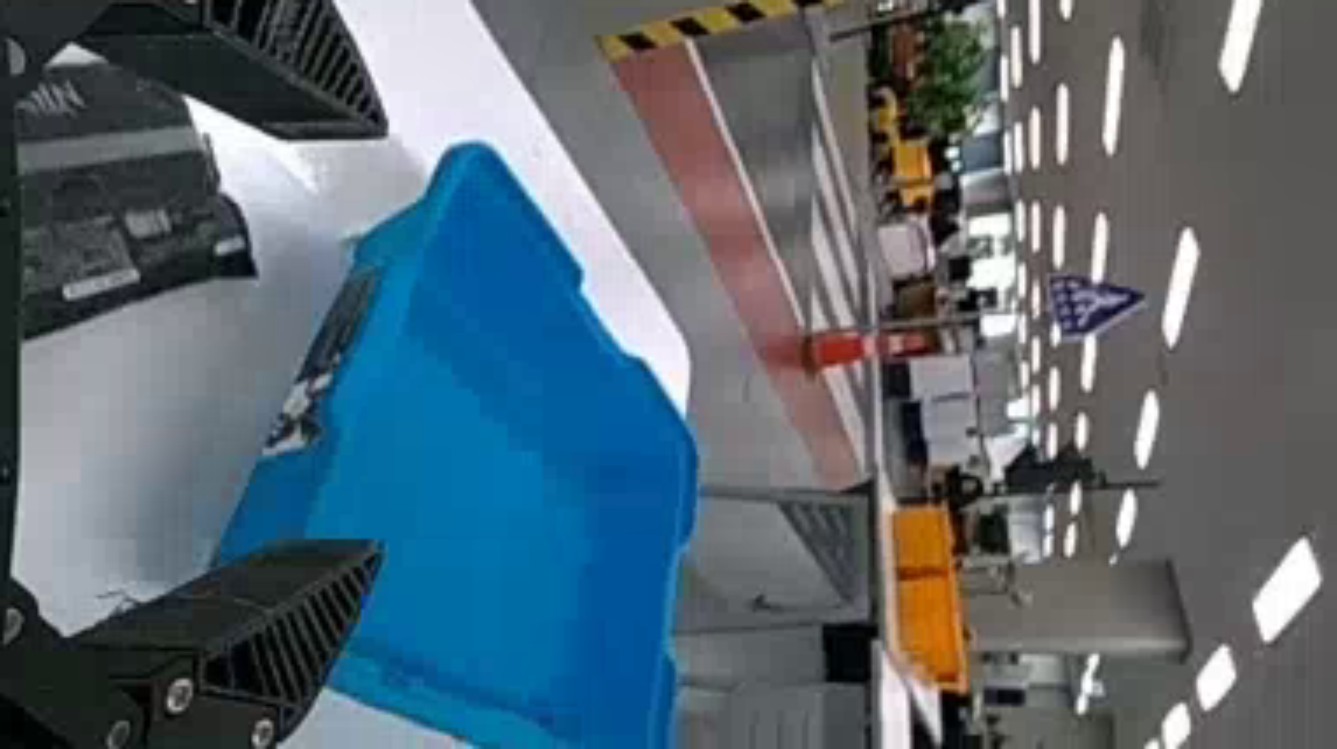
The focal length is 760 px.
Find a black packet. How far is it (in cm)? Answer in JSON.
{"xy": [131, 222], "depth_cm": 25.8}
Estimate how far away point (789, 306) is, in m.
5.024
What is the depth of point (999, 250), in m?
10.031
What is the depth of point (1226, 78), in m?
4.304
